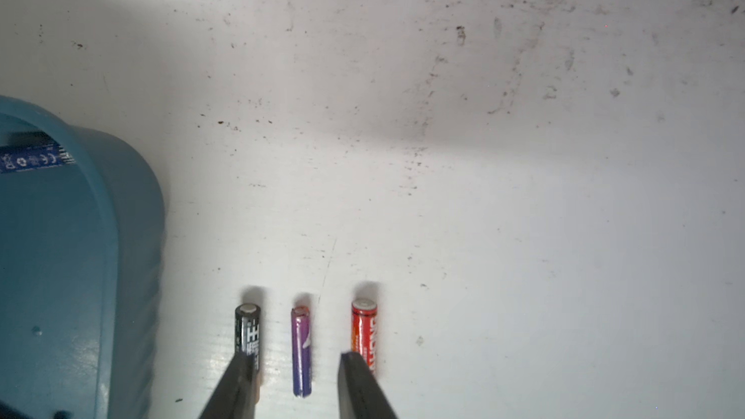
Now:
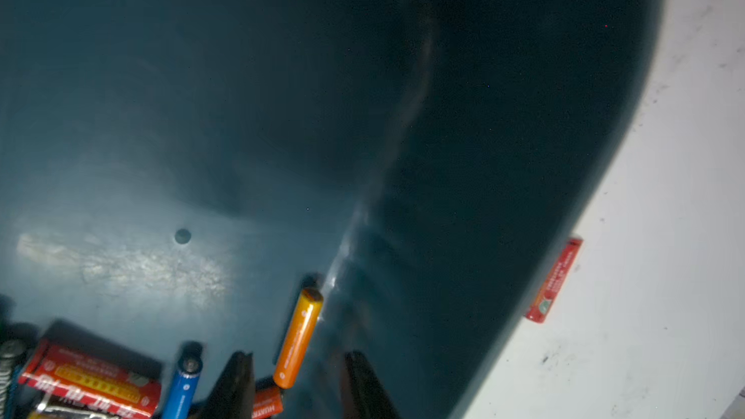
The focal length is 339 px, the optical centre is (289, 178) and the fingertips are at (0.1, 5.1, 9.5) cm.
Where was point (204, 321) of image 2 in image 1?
[61, 394]
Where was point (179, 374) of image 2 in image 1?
out of view
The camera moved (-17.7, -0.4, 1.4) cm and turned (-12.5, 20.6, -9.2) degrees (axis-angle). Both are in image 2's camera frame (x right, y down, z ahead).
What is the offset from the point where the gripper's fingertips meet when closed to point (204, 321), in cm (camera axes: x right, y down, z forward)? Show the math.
In image 1: (61, 394)
Lens distortion: small
With the camera's turn undone = (61, 394) rotated by (12.5, -20.6, 9.2) degrees = (-176, 306)
Parallax in x = -176 - 204 = -380 px
Pixels from centre = -176 - 289 = -465 px
Depth = (focal length * move right - pixels from centre * move ahead) / parallax = (339 * (-17.7) - (-465) * 1.4) / (-380) = (-6000.3 - (-651)) / (-380) = -5349.3 / (-380) = 14.1 cm
Right of the camera: about -3.5 cm
Down from the camera: about 5.6 cm
Offset = (right, down, depth) - fingertips = (-3.5, 5.6, 14.1) - (0.1, 5.1, 9.5) = (-3.6, 0.5, 4.6) cm
Would closing now pinch that exact spot? no
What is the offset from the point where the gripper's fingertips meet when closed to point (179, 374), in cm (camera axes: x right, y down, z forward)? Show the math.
In image 1: out of view, so can't triangulate
Depth: about 13.6 cm
Right of the camera: about -4.4 cm
Down from the camera: about 7.4 cm
Offset = (right, down, depth) - fingertips = (-4.4, 7.4, 13.6) - (0.1, 5.1, 9.5) = (-4.5, 2.3, 4.1) cm
Would closing now pinch that exact spot? no
